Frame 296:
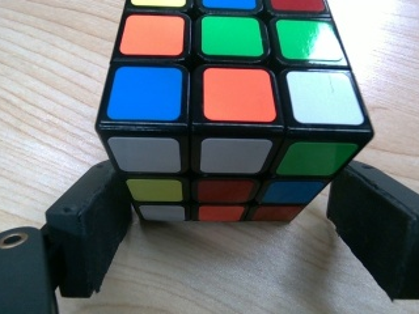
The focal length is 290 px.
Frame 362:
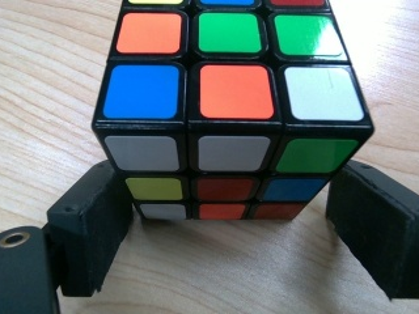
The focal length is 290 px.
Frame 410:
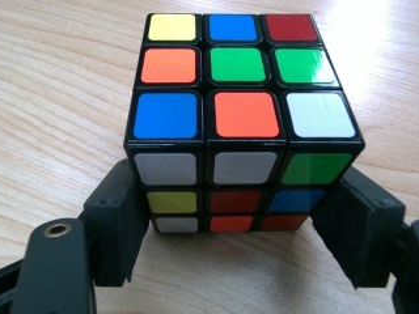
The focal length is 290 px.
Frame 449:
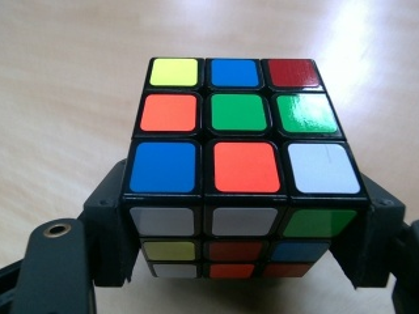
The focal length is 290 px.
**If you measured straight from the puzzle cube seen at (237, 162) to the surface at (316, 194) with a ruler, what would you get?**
2.1 cm.

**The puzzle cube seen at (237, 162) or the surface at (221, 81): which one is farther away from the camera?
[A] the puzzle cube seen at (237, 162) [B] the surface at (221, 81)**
B

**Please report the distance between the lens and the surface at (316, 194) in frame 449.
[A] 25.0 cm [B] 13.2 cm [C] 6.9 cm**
C

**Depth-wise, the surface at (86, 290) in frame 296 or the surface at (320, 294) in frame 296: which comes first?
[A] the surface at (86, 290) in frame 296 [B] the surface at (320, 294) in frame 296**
A

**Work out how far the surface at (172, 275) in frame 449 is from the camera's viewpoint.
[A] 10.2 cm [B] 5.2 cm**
A

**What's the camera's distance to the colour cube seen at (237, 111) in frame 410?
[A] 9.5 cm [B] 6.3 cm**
B

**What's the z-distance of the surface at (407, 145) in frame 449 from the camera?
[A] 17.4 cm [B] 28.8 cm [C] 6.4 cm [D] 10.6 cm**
A

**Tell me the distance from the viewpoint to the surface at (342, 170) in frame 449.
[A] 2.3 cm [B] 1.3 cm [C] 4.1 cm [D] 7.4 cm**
D

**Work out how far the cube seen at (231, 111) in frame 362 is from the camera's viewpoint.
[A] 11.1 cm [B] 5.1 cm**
B

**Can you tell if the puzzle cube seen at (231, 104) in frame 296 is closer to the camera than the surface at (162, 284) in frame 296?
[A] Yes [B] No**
A

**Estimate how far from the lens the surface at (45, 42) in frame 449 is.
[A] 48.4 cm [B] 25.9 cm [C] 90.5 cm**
B

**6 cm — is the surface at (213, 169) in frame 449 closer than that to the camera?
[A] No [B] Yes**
A

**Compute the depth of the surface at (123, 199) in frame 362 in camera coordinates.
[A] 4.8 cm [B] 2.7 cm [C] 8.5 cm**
C

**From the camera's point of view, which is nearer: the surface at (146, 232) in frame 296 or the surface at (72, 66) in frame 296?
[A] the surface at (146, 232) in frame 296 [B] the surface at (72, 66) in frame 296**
A

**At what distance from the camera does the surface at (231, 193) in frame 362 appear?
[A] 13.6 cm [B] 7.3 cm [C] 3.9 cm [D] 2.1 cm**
B

